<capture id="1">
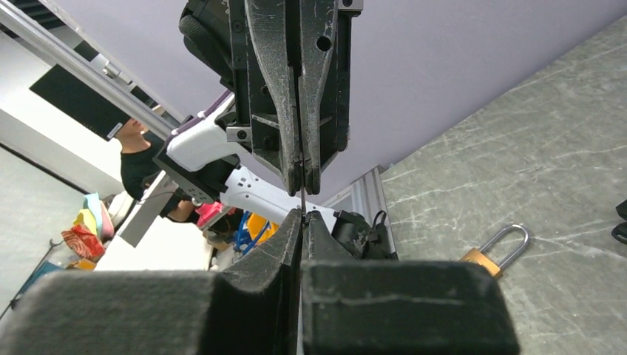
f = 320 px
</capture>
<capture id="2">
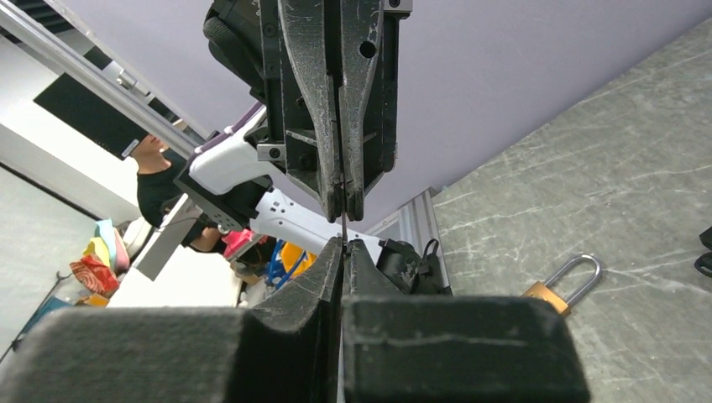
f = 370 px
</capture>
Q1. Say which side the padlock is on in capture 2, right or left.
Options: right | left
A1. right

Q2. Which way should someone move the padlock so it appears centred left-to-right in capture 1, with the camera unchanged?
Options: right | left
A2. left

